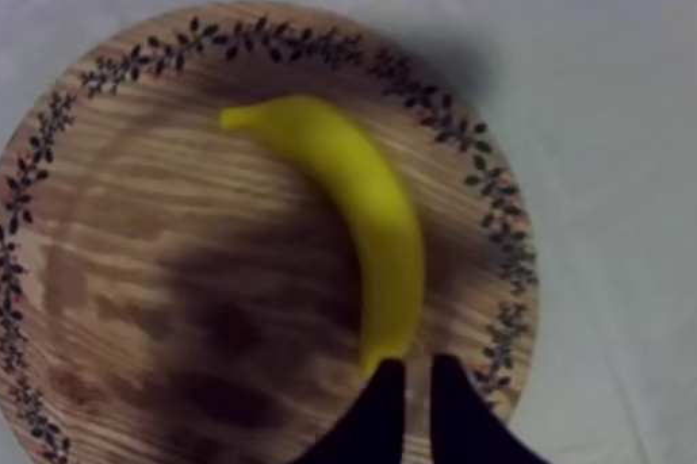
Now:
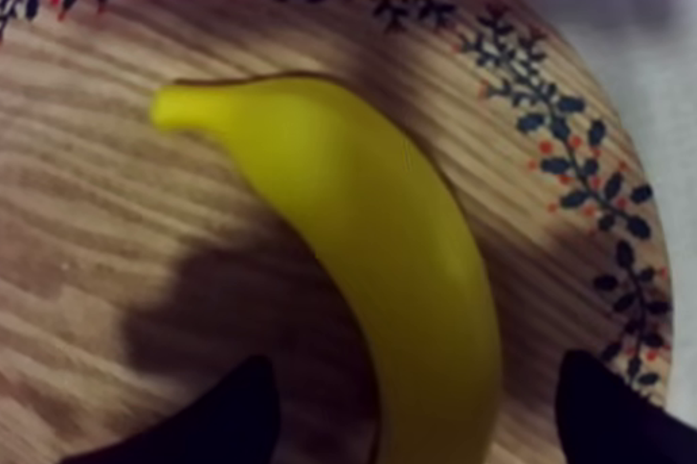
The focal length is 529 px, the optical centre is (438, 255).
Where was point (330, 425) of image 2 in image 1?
[330, 291]
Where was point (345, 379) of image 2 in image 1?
[335, 259]
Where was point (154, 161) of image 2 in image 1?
[217, 150]
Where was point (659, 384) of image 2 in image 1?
[523, 239]
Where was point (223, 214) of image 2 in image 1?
[259, 173]
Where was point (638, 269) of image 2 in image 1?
[486, 170]
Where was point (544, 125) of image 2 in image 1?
[416, 102]
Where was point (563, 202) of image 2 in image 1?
[434, 139]
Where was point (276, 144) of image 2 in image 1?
[288, 123]
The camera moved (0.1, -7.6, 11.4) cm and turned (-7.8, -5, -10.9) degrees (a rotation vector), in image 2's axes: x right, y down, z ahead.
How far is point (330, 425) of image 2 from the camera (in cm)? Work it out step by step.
In image 1: (330, 291)
Lens distortion: too large to triangulate
Depth by eye ≈ 14.8 cm
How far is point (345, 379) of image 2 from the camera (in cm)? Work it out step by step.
In image 1: (335, 259)
Lens distortion: small
Corrected for the turn = (335, 259) rotated by (7.8, 5, 10.9) degrees = (389, 172)
Shift in y = 172 − 379 = -207 px
Pixels from centre = 172 − 255 = -83 px
Depth = (focal length × move down − pixels from centre × move ahead) / shift = (529 × (-7.6) − (-83) × 11.4) / (-207) = (-4020.4 − (-946.2)) / (-207) = -3074.2 / (-207) = 14.9 cm
